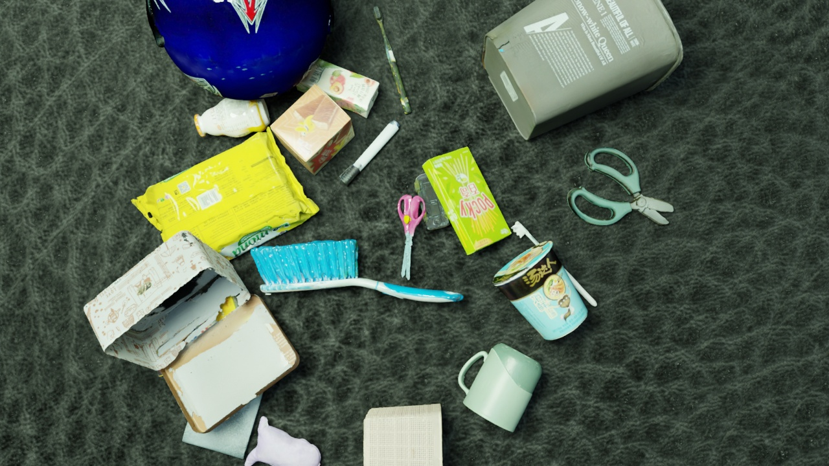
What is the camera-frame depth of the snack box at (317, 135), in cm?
91.0
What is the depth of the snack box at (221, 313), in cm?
90.3
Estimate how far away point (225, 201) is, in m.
0.88
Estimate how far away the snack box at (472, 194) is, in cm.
91.8
